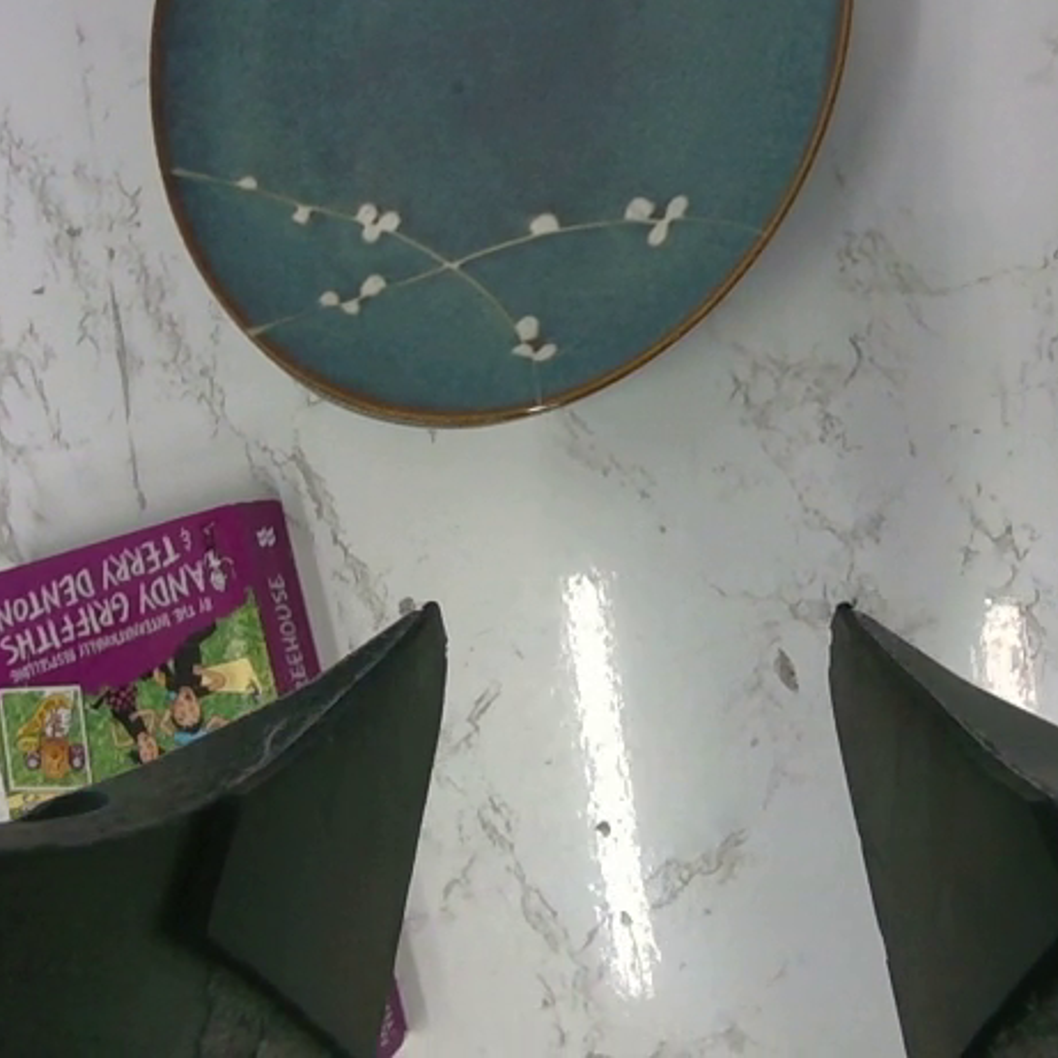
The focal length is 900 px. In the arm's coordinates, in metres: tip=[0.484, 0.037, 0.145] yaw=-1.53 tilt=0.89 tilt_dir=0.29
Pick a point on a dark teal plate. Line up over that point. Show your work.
Dark teal plate: at (494, 164)
Going straight down, the gripper lands at: (760, 574)
Offset right in the picture ≈ -0.077 m
Offset up in the picture ≈ 0.125 m
Picture right, in the arm's axes = (cos(yaw), sin(yaw)) = (cos(-1.53), sin(-1.53)) = (0.041, -0.999)
Picture up, in the arm's axes = (-sin(yaw), cos(yaw)) = (0.999, 0.041)
Move = offset right × picture right + offset up × picture up = -0.077 × (0.041, -0.999) + 0.125 × (0.999, 0.041) = (0.122, 0.082) m
Goal = tip + move = (0.484, 0.037) + (0.122, 0.082) = (0.606, 0.119) m
Length of the move = √(0.122² + 0.082²) = 0.147 m
Lined up to begin with (within 0.02 m)? 0.147 ≥ 0.02, so no
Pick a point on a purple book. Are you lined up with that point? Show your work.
Purple book: at (136, 657)
Going straight down, the gripper lands at: (760, 574)
Offset right in the picture ≈ -0.215 m
Offset up in the picture ≈ -0.031 m
Picture right, in the arm's axes = (cos(yaw), sin(yaw)) = (cos(-1.53), sin(-1.53)) = (0.041, -0.999)
Picture up, in the arm's axes = (-sin(yaw), cos(yaw)) = (0.999, 0.041)
Move = offset right × picture right + offset up × picture up = -0.215 × (0.041, -0.999) + (-0.031) × (0.999, 0.041) = (-0.040, 0.214) m
Goal = tip + move = (0.484, 0.037) + (-0.040, 0.214) = (0.444, 0.251) m
Length of the move = √((-0.040)² + 0.214²) = 0.218 m
Lined up (within 0.02 m)? 0.218 ≥ 0.02, so no
